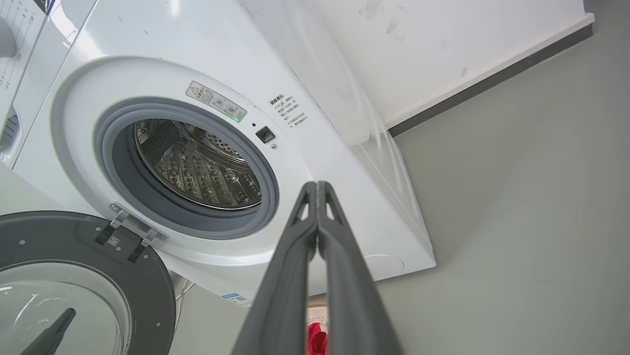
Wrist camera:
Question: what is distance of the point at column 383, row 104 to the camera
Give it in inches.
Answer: approx. 36.7 in

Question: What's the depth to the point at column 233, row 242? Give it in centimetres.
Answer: approx. 57.4 cm

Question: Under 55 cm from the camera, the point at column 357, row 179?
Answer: yes

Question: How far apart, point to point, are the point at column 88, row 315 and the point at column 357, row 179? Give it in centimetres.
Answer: approx. 57.5 cm

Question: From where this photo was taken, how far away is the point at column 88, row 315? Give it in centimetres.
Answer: approx. 44.6 cm

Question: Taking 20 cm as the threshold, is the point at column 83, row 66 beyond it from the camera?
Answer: yes

